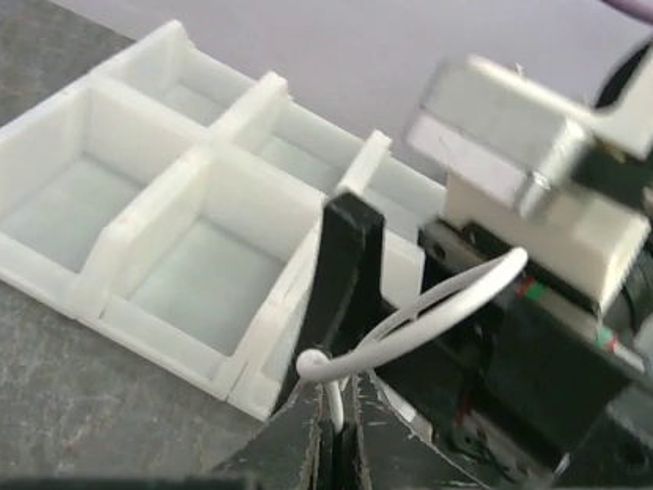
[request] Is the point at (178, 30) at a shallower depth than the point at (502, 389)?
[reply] No
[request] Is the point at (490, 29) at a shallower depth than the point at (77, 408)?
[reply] No
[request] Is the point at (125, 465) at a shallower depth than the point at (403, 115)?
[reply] Yes
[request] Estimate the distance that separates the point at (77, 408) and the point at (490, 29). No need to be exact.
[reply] 56 centimeters
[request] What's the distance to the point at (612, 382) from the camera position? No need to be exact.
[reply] 16 centimeters
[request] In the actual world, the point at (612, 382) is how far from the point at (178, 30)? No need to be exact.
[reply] 59 centimeters
